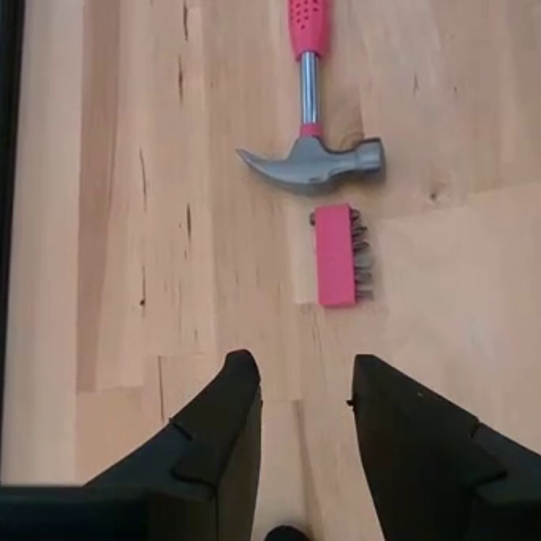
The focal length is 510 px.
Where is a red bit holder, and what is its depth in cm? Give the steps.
Pixel: (340, 261)
Opposite edges: (336, 204), (346, 305)
Size in pixels = √((346 − 336)² + (305 − 204)²) = 101 px
Physical size ≈ 5.0 cm
Distance = focal length × physical size ÷ size in pixels = 510 × 5.0 ÷ 101 = 25.2 cm
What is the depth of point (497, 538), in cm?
5.4
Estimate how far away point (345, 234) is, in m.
0.247
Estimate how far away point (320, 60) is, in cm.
27.9
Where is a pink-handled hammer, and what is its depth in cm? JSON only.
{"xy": [309, 173], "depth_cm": 25.2}
